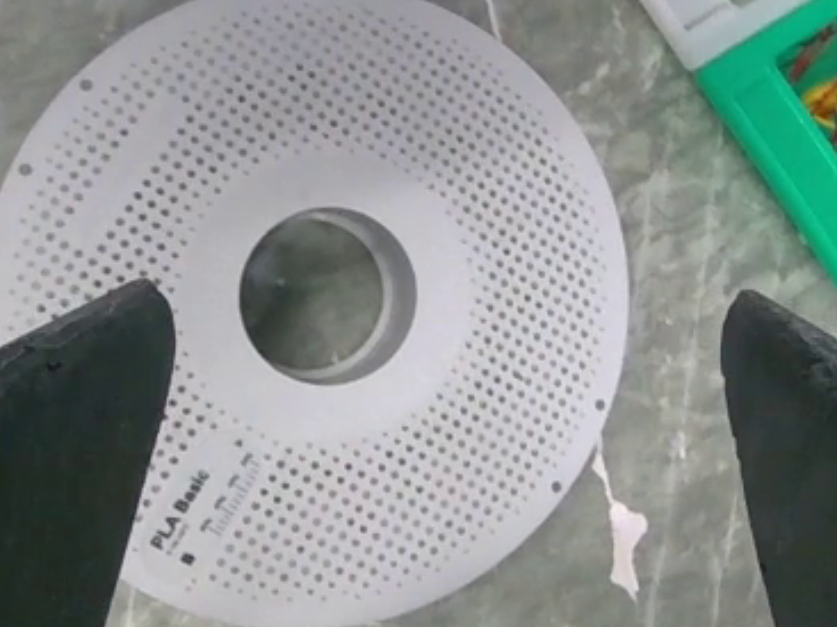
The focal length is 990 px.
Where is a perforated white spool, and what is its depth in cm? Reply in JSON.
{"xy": [475, 158], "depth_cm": 32.2}
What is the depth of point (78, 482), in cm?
11.4
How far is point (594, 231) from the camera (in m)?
0.33
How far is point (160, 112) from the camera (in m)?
0.30
